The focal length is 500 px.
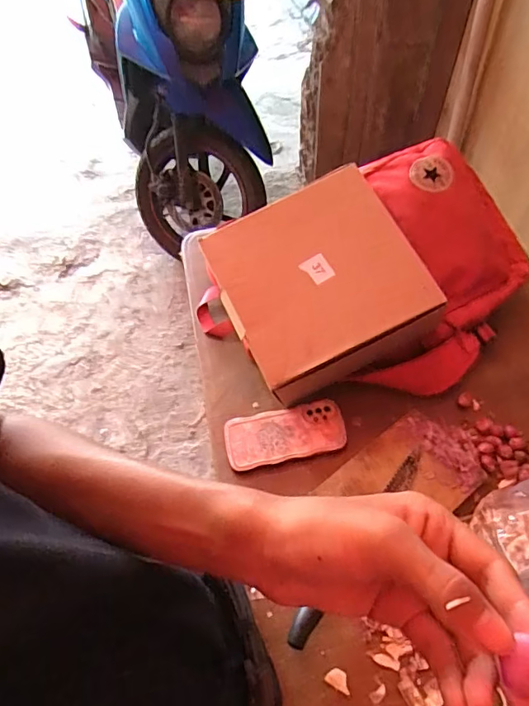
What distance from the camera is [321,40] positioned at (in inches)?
62.42

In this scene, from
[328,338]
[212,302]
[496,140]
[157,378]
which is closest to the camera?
[328,338]

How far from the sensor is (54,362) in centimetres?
173.3

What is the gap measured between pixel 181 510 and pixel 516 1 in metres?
1.486

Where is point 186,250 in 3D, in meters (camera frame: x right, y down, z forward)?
(-0.144, -0.191, 0.948)

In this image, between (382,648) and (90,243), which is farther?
(90,243)

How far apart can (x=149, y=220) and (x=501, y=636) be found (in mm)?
1884

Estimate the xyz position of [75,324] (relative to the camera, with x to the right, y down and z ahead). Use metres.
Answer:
(-0.663, -0.101, 1.801)

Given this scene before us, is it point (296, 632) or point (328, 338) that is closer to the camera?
point (296, 632)

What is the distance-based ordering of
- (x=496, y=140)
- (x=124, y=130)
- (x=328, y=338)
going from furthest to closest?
(x=124, y=130), (x=496, y=140), (x=328, y=338)

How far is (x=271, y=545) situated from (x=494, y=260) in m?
0.669

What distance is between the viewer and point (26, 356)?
5.746 feet

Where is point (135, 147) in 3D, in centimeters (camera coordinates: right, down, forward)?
(-47.6, -76.2, 189.7)

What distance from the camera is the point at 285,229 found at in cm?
70.5

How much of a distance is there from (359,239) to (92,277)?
1489 mm

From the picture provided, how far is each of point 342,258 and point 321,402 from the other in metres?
0.213

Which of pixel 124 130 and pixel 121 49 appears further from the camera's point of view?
pixel 124 130

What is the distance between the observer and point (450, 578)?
203 mm

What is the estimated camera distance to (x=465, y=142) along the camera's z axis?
1.446 metres

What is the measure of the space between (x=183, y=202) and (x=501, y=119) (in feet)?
3.303

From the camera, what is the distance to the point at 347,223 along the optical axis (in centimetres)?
68.3

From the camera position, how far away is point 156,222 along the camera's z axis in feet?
6.115

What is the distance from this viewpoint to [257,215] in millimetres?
735
